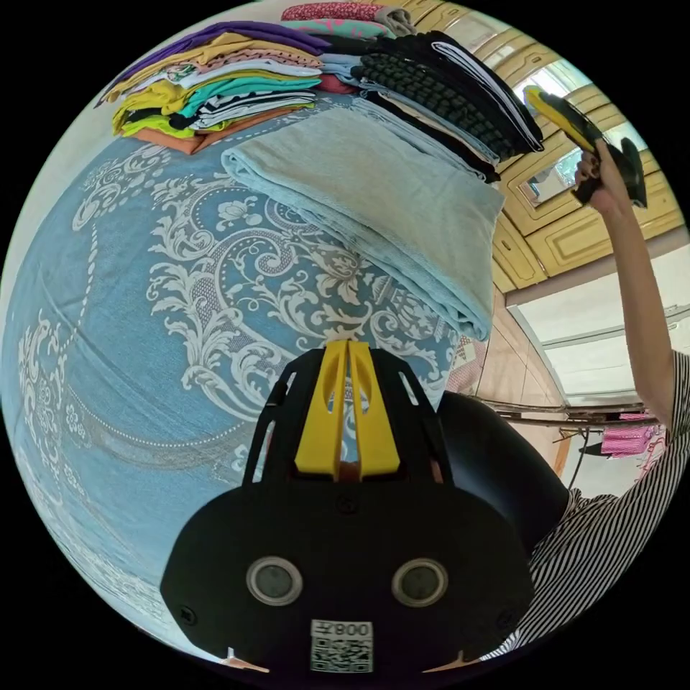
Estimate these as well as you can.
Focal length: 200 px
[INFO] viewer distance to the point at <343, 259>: 20.8 centimetres
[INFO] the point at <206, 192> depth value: 16.4 centimetres
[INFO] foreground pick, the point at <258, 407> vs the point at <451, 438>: the point at <258, 407>
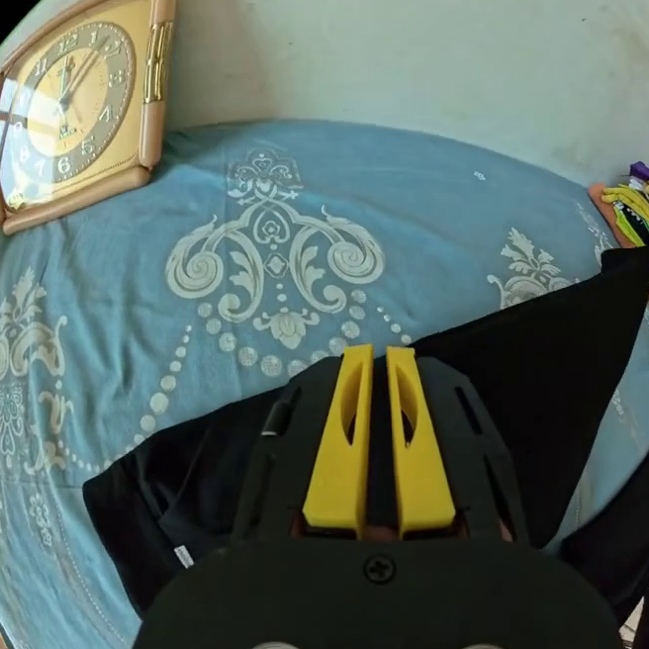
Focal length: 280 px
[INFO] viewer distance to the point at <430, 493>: 5.8 centimetres
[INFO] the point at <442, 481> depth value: 6.0 centimetres
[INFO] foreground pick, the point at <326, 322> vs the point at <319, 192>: the point at <326, 322>
